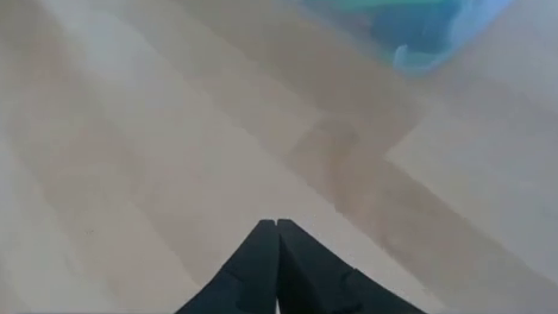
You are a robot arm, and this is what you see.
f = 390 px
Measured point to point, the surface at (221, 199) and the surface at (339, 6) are 6.9 inches apart.
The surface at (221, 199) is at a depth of 9.9 inches.
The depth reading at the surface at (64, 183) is 10.5 inches.
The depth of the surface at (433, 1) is 10.5 inches.
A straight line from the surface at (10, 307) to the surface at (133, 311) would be 3.3 inches long.
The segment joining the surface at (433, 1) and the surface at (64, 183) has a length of 11.1 inches.
